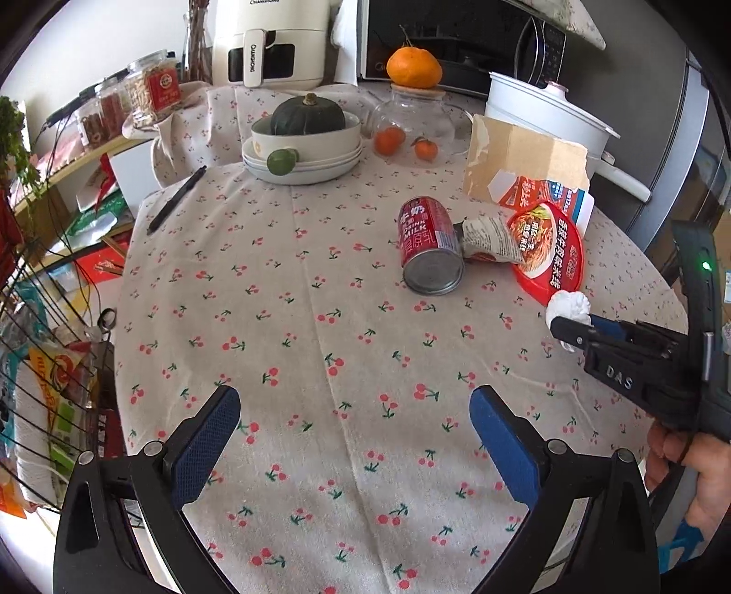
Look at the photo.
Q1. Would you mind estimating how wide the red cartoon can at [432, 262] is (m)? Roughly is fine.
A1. about 0.05 m

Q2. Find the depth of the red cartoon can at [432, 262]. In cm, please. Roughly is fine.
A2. about 21 cm

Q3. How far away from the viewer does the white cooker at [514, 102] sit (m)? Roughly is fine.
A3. about 0.28 m

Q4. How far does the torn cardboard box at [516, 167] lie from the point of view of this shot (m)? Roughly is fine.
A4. about 0.30 m

